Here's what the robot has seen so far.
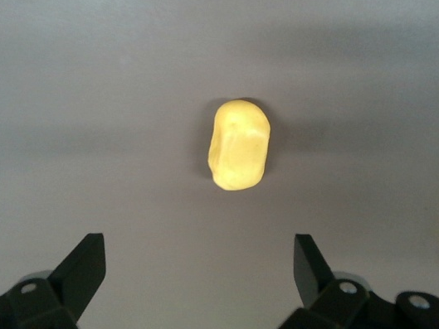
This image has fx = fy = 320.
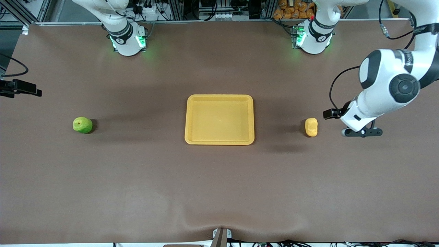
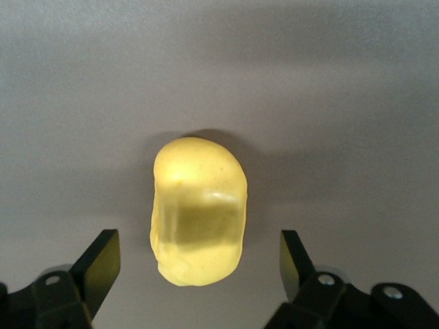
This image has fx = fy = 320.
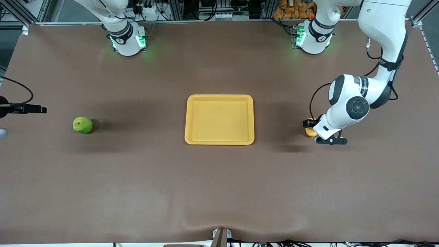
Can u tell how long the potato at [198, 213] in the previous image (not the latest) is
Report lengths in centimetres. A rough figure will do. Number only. 8
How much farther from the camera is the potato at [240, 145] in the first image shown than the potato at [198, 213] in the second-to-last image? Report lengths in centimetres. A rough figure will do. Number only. 13
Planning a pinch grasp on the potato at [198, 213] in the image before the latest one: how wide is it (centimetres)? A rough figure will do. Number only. 5
